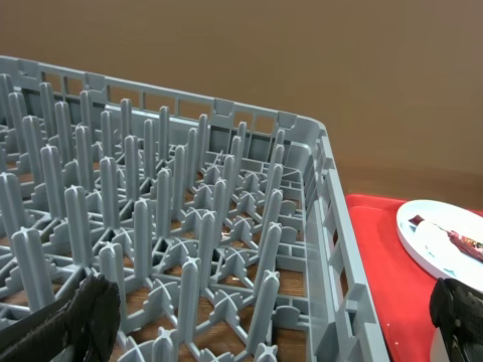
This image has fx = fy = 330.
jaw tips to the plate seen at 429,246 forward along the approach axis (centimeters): 27.1
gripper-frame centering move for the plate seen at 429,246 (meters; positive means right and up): [0.195, -0.189]
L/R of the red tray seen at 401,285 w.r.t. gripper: right
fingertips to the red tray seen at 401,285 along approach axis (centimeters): 20.2
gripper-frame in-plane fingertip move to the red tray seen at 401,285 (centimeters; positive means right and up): [13.6, -18.8]
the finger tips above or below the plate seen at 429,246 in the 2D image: below
